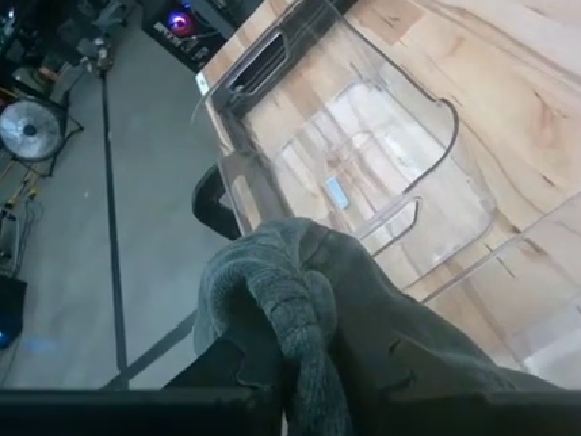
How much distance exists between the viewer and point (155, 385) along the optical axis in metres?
1.767

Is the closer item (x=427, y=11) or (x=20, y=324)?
(x=427, y=11)

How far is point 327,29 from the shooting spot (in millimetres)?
536

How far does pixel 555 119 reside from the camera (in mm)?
319

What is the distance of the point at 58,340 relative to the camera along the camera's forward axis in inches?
96.99

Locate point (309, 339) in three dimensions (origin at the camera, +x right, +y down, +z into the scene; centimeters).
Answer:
(0.3, 2.2, 7.8)

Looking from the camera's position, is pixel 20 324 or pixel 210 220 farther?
pixel 20 324

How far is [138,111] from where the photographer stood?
10.158ft

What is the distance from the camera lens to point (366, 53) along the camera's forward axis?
0.475m

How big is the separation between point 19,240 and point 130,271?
78.52 inches

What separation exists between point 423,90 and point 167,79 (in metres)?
2.907

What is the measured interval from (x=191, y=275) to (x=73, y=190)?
6.249 feet

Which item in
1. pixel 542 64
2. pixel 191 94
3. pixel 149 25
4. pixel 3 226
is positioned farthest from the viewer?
pixel 3 226

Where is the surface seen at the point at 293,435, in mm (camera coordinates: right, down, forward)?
(0, 36, 72)

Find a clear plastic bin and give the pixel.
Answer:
(366,141)

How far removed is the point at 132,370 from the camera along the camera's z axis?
75.10 inches

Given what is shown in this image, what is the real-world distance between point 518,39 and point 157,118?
274.9 cm

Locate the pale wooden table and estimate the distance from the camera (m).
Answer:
(528, 73), 0.346 m

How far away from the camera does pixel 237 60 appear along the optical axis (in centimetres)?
60.1

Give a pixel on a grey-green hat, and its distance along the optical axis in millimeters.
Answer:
(352, 339), 75 millimeters
